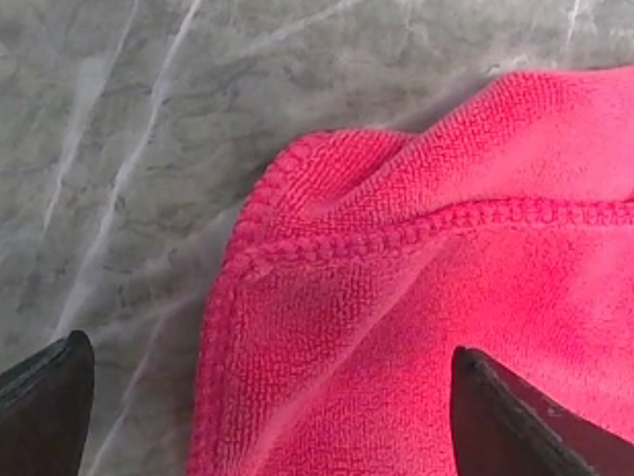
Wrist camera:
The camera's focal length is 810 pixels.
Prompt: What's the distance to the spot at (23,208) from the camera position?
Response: 156 mm

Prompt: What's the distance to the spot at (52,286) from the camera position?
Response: 162 mm

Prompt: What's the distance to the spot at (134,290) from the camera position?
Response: 170 mm

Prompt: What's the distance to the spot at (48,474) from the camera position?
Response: 123 mm

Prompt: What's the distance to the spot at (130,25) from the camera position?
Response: 155 mm

